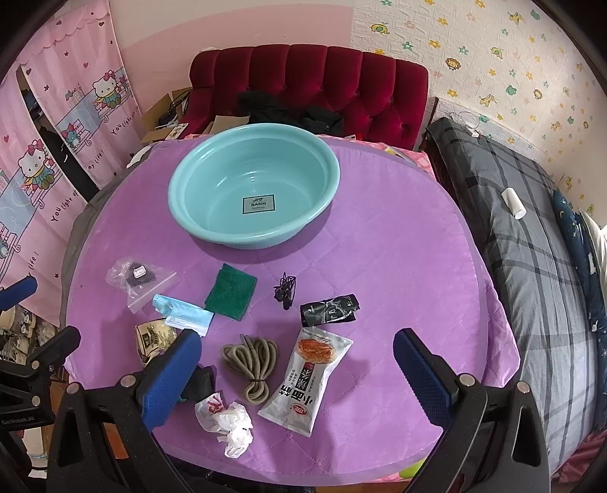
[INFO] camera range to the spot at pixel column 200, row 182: 15 inches
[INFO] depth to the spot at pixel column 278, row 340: 12 inches
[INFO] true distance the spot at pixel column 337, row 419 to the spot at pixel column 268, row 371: 5 inches
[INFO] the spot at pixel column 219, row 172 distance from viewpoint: 16 inches
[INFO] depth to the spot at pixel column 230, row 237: 11 inches
